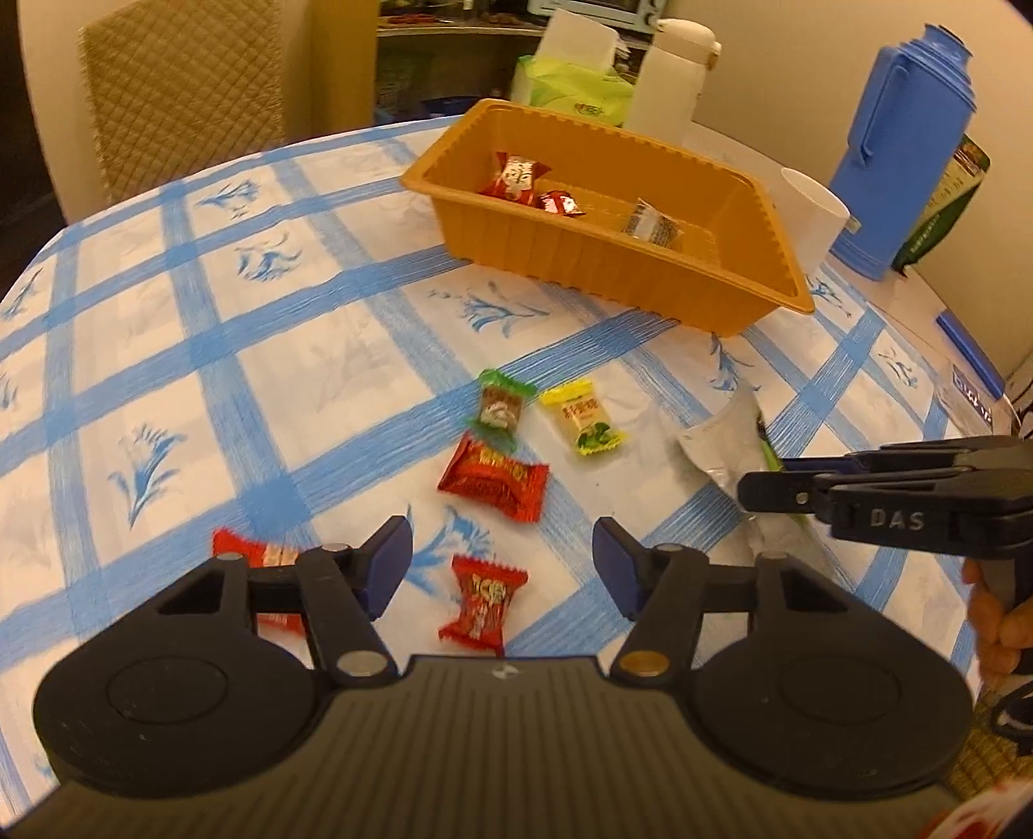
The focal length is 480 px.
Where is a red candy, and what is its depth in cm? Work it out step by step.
Location: (478, 473)
Endpoints: (451, 460), (543, 496)
Apparent size = sqrt((543 - 451)**2 + (496 - 460)**2) = 99 px
True size ~ 4.5 cm
Depth = focal length * true size / apparent size = 480 * 4.5 / 99 = 21.8 cm
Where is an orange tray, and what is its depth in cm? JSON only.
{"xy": [711, 278], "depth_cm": 26.5}
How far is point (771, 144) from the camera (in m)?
0.97
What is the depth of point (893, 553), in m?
0.23
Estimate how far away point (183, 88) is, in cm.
63.5
